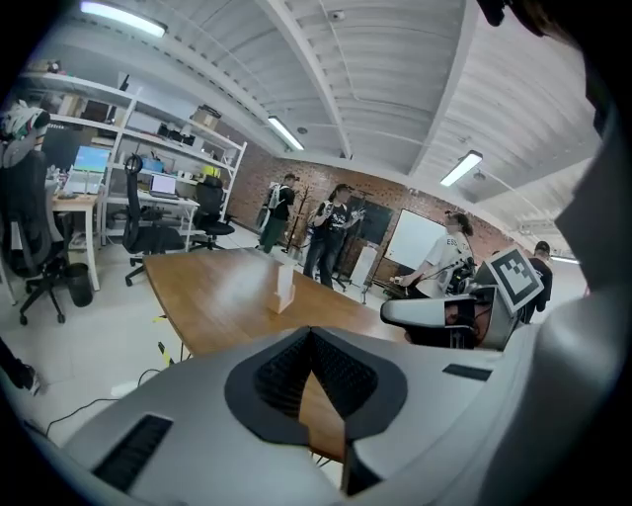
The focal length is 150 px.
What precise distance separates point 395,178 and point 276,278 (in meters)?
3.57

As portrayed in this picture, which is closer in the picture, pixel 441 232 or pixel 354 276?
pixel 441 232

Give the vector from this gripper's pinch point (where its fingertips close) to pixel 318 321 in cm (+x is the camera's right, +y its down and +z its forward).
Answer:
(0.8, 17.5, 33.1)

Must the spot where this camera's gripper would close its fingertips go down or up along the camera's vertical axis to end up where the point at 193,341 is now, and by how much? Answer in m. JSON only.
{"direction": "down", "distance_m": 0.131}

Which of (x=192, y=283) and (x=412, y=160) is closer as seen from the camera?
(x=192, y=283)

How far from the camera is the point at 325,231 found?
193.7 cm

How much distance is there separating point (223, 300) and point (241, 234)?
360.5 centimetres

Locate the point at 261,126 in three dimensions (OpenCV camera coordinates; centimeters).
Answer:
(-116.8, -276.8, 269.9)

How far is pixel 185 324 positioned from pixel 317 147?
443.3 centimetres

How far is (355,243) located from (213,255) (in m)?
3.00

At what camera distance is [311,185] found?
368.2 cm

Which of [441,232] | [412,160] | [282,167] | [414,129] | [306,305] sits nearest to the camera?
[306,305]

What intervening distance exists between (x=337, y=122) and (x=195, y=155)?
7.550ft

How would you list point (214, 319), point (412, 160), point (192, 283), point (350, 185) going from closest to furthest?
point (214, 319) → point (192, 283) → point (412, 160) → point (350, 185)

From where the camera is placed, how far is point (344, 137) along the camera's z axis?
2511mm

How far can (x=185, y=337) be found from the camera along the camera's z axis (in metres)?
0.22

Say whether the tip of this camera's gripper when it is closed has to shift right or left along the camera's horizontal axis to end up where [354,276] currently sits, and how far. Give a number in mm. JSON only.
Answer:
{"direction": "right", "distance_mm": 842}

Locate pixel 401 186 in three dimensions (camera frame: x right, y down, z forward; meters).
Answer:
(1.990, -1.419, 2.947)

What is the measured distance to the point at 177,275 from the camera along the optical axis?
0.37 metres

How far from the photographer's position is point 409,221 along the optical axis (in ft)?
7.23

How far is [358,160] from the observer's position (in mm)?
3249

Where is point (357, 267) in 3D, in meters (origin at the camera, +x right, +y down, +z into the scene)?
(0.922, 0.378, 2.997)

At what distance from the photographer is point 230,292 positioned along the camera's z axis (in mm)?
421

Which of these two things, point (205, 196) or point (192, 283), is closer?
point (192, 283)

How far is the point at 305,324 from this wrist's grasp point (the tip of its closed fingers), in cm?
34.2

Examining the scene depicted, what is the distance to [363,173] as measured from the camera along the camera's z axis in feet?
10.58

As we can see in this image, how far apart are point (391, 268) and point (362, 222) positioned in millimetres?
1361
